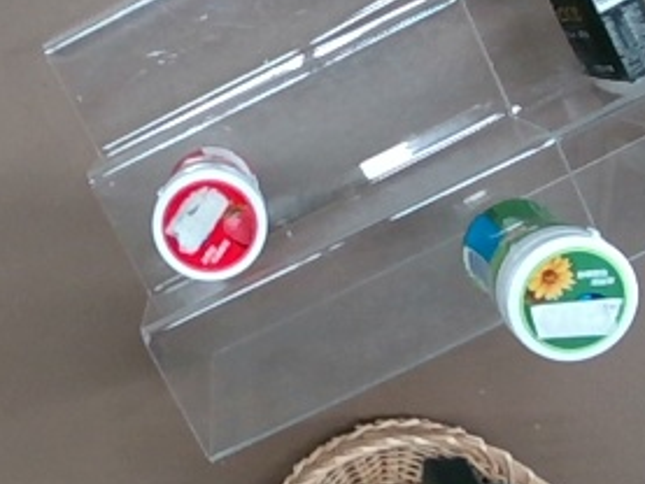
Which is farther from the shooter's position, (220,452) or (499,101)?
(499,101)

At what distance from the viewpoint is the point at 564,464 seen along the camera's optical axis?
0.65 meters

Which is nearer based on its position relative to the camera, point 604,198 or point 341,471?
point 604,198

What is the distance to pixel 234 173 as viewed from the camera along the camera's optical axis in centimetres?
41.3

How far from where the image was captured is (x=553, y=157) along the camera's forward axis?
508 millimetres

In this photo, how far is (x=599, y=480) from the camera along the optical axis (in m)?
0.66

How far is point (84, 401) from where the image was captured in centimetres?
61.2

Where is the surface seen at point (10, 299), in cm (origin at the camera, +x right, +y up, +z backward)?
(-20.2, -3.8, -58.9)

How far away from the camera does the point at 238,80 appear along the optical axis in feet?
1.82

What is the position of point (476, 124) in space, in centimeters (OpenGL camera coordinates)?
(9.4, 7.3, -57.8)

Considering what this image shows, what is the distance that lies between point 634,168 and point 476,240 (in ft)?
0.45

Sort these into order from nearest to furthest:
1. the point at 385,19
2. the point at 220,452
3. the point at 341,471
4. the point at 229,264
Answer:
the point at 229,264 < the point at 220,452 < the point at 385,19 < the point at 341,471

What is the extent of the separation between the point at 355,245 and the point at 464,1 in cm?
16.4

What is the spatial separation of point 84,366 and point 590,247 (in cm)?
36.7

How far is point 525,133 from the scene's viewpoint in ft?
1.88

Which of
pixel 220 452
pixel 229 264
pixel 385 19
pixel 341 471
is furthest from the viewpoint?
pixel 341 471

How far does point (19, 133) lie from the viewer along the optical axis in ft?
1.84

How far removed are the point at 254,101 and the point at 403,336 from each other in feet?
0.55

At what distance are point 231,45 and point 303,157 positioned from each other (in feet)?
0.27

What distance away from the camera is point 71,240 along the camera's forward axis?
22.91 inches

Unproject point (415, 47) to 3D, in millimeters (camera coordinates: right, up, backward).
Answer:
(57, 119, -564)

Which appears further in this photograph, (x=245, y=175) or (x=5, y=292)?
(x=5, y=292)

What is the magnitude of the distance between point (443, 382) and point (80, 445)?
24.4cm
